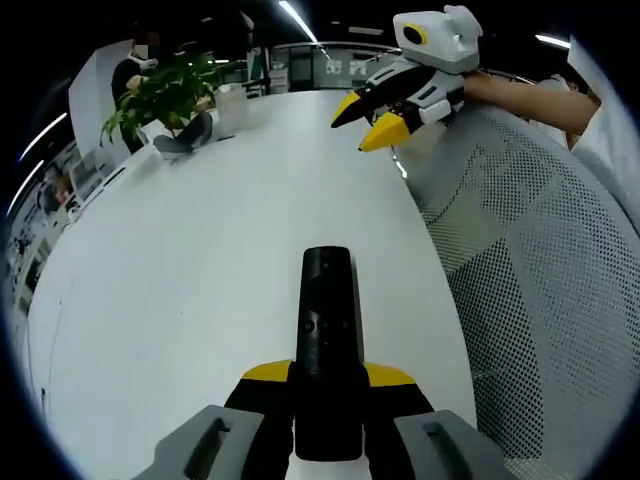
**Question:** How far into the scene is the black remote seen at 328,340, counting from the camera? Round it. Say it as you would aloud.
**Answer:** four inches

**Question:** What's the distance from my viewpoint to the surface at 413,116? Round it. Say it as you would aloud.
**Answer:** six inches

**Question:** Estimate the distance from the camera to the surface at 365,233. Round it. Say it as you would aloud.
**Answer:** eight inches

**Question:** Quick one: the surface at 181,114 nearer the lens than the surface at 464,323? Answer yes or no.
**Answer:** no

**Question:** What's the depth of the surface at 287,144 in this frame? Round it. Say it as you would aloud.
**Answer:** fourteen inches

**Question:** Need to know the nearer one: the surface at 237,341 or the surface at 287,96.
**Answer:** the surface at 237,341

